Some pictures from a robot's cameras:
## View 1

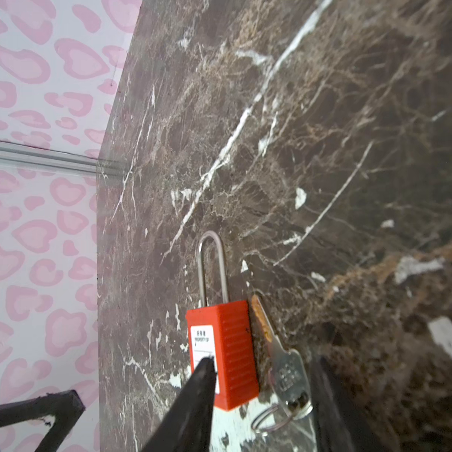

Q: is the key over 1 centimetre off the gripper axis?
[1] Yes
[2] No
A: 1
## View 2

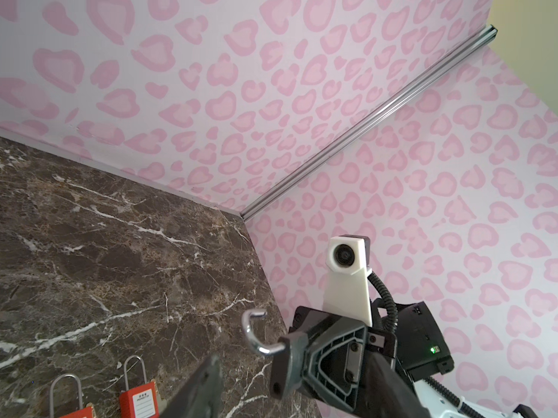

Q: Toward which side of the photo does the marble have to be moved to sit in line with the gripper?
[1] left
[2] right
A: 2
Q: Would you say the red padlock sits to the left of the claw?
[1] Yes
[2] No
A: 1
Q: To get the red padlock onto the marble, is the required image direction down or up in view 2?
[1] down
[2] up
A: 2
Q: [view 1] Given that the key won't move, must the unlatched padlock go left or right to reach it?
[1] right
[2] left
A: 1
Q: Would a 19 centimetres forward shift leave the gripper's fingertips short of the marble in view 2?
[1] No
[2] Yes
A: 2
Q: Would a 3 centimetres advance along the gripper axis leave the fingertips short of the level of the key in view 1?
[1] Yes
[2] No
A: 2
